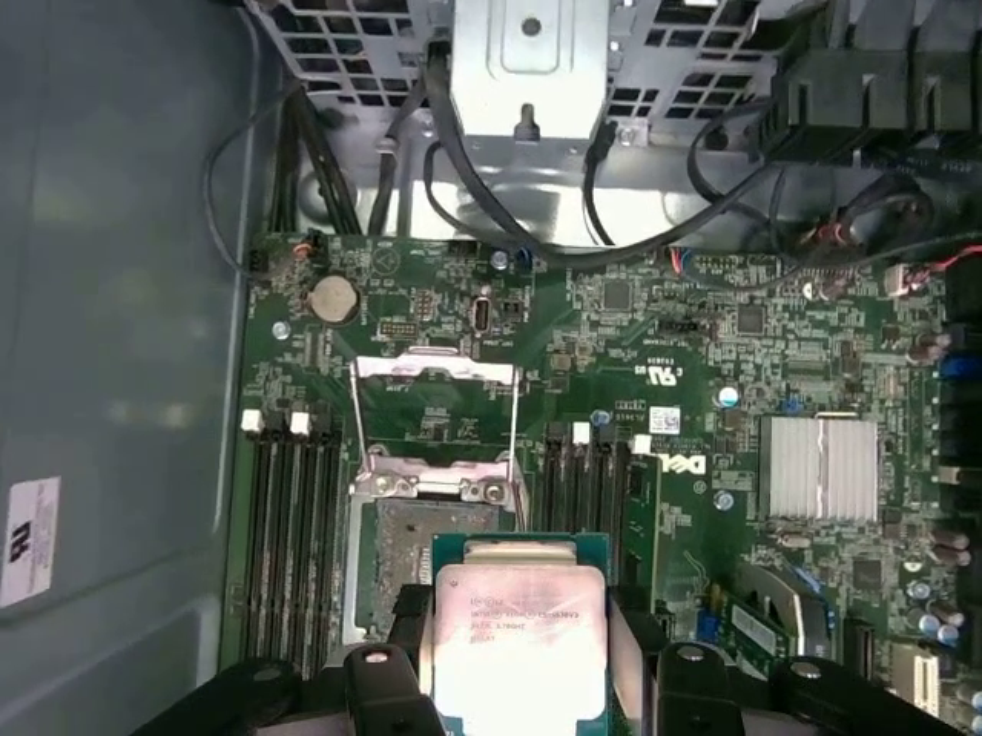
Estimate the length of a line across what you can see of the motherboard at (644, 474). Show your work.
Physical size ≈ 30.0 cm
Opposite edges: (237, 446), (938, 495)
Size in pixels = √((938 - 237)² + (495 - 446)²) = 703 px
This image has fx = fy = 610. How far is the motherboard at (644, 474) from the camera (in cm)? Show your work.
Distance from the camera = focal length · physical size / size in pixels = 610 · 30.0 / 703 = 26.0 cm
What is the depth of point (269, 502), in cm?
26.1
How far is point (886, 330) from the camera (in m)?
0.259
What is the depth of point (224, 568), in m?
0.262
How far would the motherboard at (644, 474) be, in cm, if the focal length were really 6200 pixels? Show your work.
Distance from the camera = focal length · physical size / size in pixels = 6200 · 30.0 / 703 = 264.6 cm
